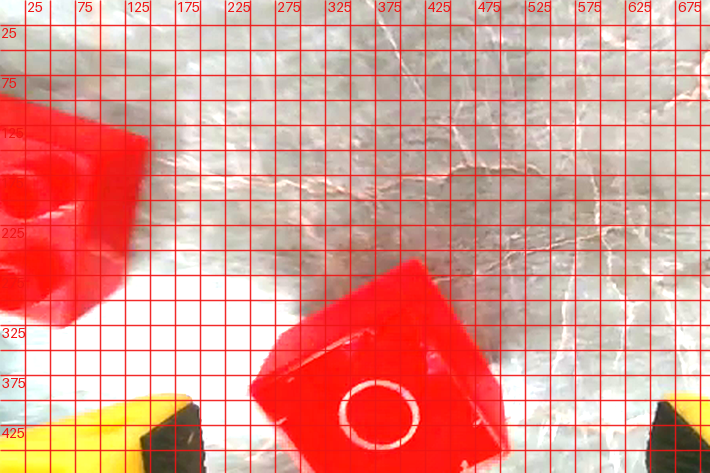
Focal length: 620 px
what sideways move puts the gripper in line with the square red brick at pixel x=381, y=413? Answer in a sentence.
Lining my fingers up with the square red brick at pixel x=381, y=413 takes a sideways move of 0.7cm to the left.
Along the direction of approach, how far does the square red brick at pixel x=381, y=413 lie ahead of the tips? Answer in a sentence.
Only counting the approach direction, the square red brick at pixel x=381, y=413 is forward of the fingertip plane by 0.8cm.
